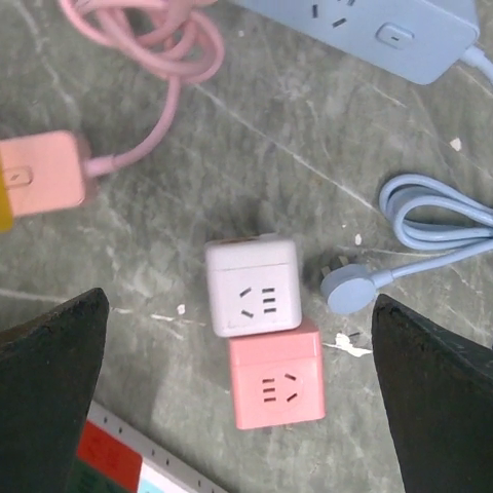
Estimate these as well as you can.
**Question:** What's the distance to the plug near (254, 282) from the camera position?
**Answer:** I'd estimate 0.273 meters.

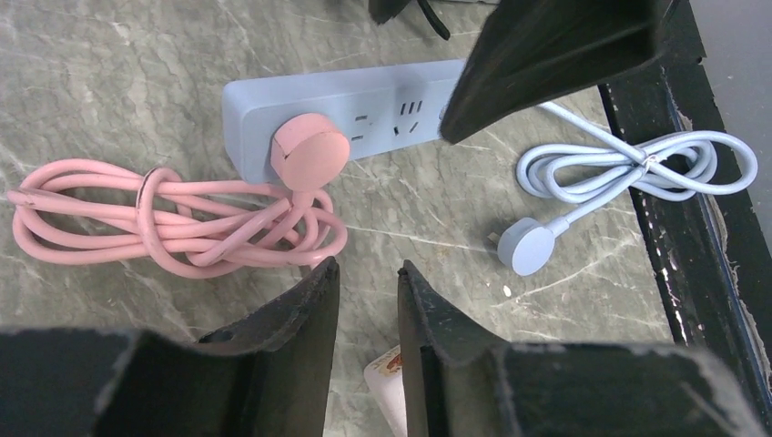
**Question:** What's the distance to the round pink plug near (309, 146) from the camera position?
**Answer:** I'd estimate 0.173 meters.

